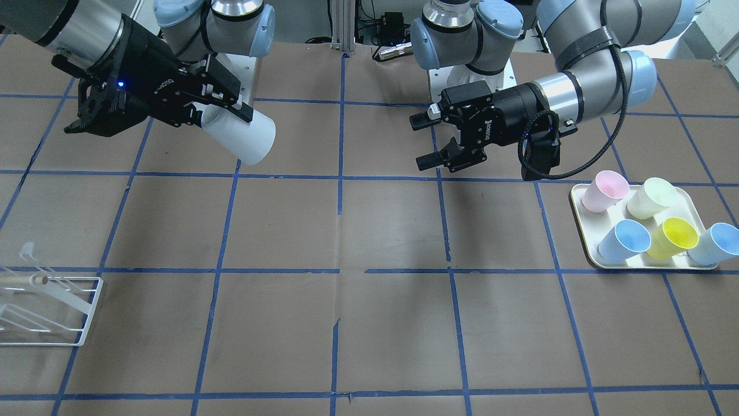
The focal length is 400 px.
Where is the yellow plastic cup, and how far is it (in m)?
(674, 236), 0.882 m
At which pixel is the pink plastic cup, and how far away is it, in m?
(608, 188), 0.938 m
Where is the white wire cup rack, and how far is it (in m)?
(82, 293), 0.797 m
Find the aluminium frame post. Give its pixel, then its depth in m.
(342, 11), 1.093 m
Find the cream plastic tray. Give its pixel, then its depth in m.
(663, 240), 0.849 m
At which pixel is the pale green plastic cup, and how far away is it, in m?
(656, 195), 0.922 m
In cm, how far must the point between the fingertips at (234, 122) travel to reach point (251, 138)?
3.8
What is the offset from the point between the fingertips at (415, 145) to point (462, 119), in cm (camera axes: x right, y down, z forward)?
5.6, -2.5, -4.6
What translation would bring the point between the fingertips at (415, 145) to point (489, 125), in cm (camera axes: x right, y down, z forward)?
9.9, -2.5, -1.6
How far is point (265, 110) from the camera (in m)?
1.06
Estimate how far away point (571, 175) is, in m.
1.00
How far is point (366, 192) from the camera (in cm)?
95.0
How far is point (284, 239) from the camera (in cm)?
88.1
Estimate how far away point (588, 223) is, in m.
0.94
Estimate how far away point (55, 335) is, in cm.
75.9
